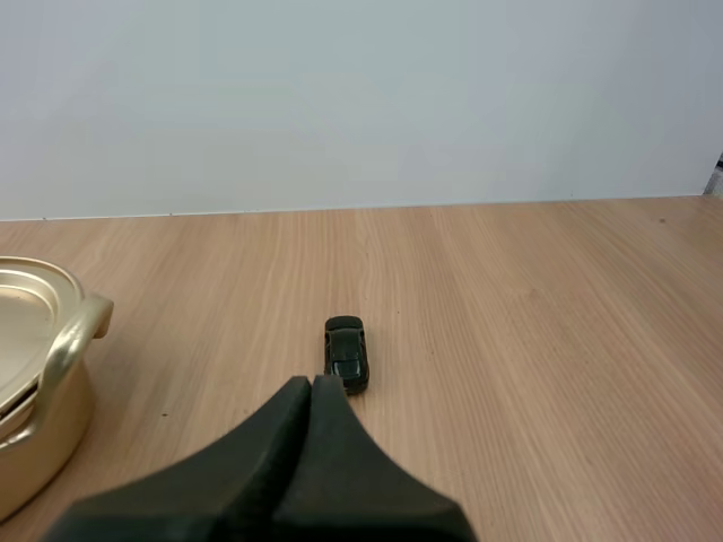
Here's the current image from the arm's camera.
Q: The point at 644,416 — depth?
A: 258 mm.
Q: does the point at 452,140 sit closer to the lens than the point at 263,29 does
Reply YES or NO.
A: NO.
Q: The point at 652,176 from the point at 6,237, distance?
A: 698 mm.
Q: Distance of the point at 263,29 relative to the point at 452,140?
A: 208 mm.
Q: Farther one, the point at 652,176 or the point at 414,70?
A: The point at 652,176.
